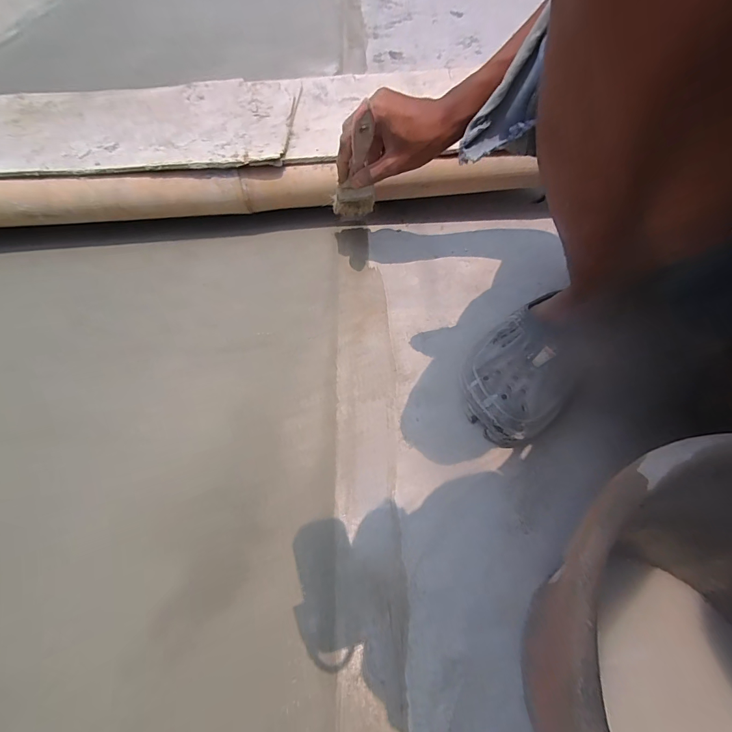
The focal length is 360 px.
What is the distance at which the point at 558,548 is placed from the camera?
1.097 feet

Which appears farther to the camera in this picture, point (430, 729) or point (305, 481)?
point (305, 481)

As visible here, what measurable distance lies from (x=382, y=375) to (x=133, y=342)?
330mm

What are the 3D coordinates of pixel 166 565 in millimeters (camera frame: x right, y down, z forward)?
(-186, 186, 340)

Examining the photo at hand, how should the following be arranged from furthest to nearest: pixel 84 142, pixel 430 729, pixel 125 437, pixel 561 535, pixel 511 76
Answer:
pixel 84 142, pixel 125 437, pixel 561 535, pixel 430 729, pixel 511 76

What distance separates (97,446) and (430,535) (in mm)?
380

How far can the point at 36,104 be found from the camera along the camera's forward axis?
58.9 centimetres

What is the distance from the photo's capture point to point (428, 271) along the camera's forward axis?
533mm

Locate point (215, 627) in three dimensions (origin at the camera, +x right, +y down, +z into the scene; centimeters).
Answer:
(-12.6, 21.8, 30.5)

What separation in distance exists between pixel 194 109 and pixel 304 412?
518mm

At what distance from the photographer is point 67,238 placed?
1.852 feet

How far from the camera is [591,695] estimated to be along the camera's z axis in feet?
0.448

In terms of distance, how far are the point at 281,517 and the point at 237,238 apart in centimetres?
43.0

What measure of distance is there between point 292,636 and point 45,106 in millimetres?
833

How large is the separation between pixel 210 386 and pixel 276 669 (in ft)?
0.950

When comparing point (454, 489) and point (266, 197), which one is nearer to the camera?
point (454, 489)

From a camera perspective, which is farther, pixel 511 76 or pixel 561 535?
pixel 561 535

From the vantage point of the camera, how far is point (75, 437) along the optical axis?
42.1 cm

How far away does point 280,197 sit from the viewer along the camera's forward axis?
54.1cm

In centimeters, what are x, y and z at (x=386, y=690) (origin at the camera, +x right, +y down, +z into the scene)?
(1.6, 25.2, 28.3)

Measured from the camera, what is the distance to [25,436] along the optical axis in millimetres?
427

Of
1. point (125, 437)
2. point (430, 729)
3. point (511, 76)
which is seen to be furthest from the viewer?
point (125, 437)

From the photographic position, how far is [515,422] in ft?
1.185
